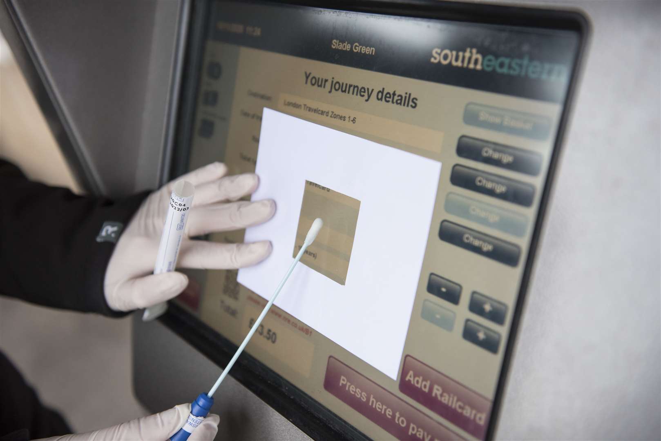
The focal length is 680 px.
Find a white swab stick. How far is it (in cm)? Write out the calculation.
Pixel: (270, 302)
Opposite edges: (209, 396), (320, 219)
Size in the image = √((320 - 209)² + (396 - 219)²) = 209 px
True size ≈ 14.6 cm
Distance from the camera = focal length · true size / size in the image = 680 · 14.6 / 209 = 47.5 cm
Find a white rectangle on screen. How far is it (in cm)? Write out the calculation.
Pixel: (375, 237)
Opposite edges: (311, 122), (387, 374)
Size in the image = √((387 - 311)² + (374 - 122)²) = 263 px
True size ≈ 17.8 cm
Distance from the camera = focal length · true size / size in the image = 680 · 17.8 / 263 = 46.0 cm
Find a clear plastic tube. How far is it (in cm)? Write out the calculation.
Pixel: (171, 237)
Opposite edges: (148, 321), (186, 180)
Size in the image = √((186 - 148)² + (321 - 180)²) = 146 px
True size ≈ 11.1 cm
Distance from the camera = focal length · true size / size in the image = 680 · 11.1 / 146 = 51.7 cm
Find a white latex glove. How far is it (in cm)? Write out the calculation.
Pixel: (192, 252)
Opposite edges: (105, 292), (258, 182)
Size in the image = √((258 - 105)² + (292 - 182)²) = 188 px
True size ≈ 15.7 cm
Distance from the camera = focal length · true size / size in the image = 680 · 15.7 / 188 = 56.8 cm
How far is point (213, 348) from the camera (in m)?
0.57
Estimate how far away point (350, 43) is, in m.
0.46
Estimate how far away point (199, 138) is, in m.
0.59
